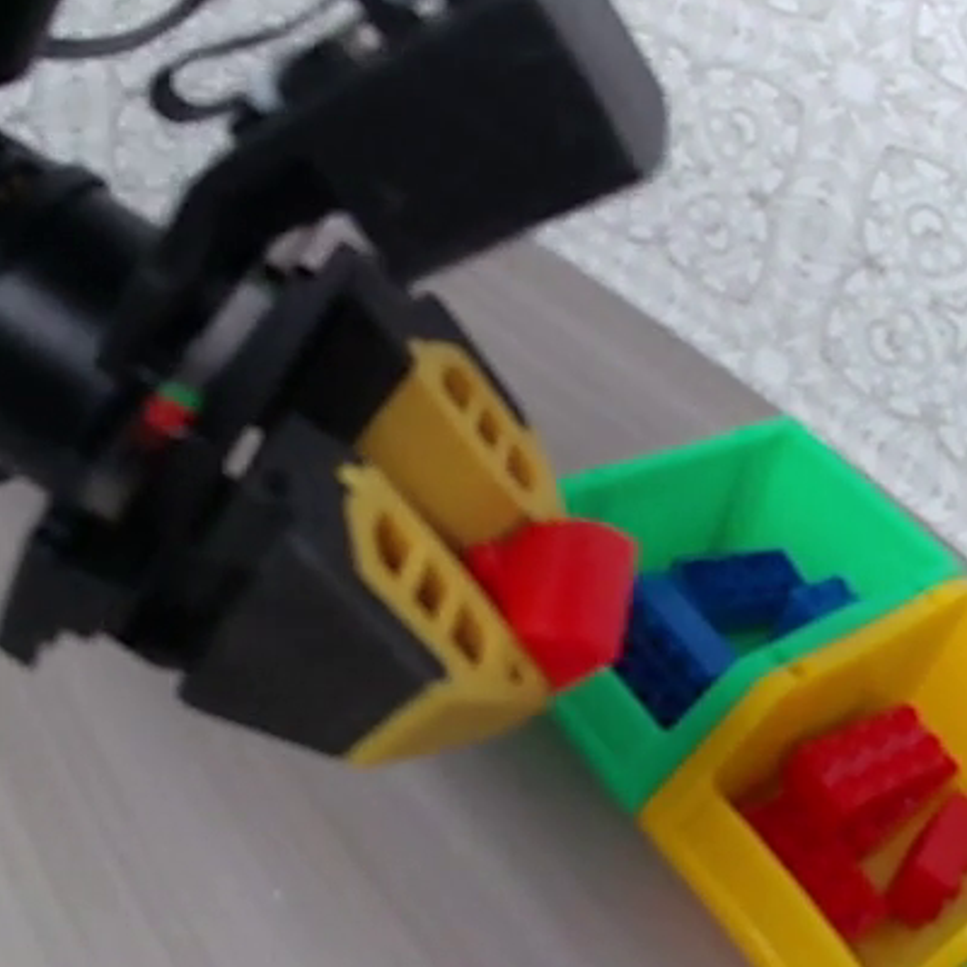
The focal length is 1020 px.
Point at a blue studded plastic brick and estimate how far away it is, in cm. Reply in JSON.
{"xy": [738, 588], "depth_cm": 44.9}
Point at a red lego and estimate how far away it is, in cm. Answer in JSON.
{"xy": [939, 859], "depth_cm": 33.5}
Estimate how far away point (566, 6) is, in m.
0.111
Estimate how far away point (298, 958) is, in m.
0.326
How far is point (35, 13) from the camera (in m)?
0.134
